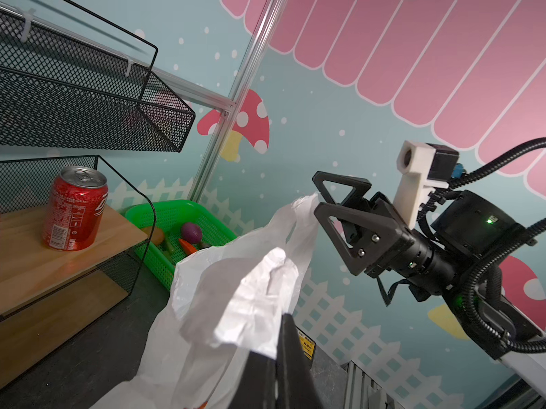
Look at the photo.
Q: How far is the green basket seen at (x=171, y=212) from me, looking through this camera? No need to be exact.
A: Around 74 cm
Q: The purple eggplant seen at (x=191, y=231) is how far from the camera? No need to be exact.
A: Around 73 cm
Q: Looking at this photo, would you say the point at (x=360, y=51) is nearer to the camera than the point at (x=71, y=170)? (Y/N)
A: N
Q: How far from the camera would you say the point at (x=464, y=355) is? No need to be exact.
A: Around 58 cm
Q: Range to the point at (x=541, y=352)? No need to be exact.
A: Around 24 cm
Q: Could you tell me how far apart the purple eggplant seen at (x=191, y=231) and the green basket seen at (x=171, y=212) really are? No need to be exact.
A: Around 9 cm
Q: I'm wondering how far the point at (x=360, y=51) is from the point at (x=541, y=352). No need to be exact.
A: Around 63 cm
